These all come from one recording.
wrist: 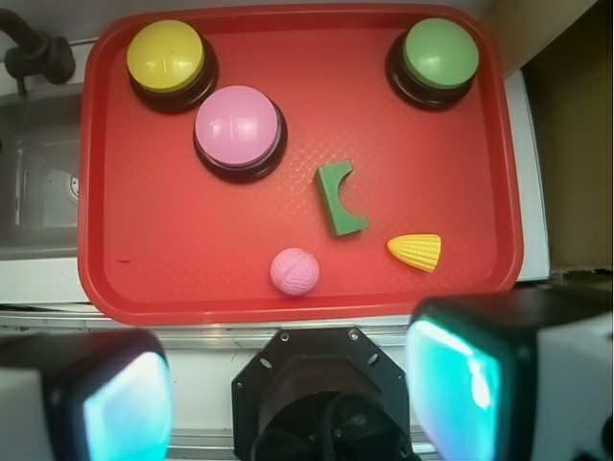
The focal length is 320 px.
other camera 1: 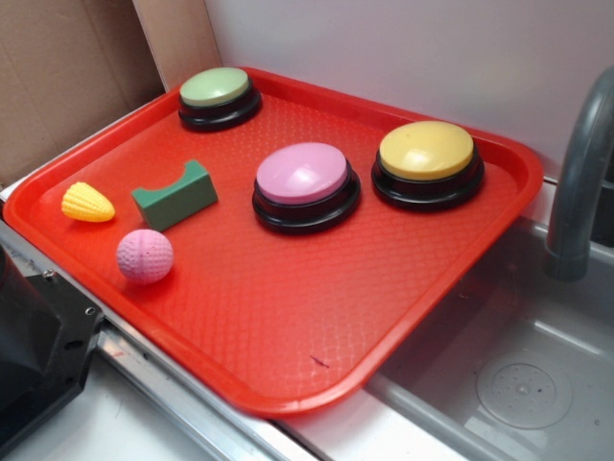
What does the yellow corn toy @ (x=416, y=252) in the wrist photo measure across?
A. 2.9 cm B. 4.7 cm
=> A
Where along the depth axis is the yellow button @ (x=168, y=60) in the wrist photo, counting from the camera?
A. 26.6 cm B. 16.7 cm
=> A
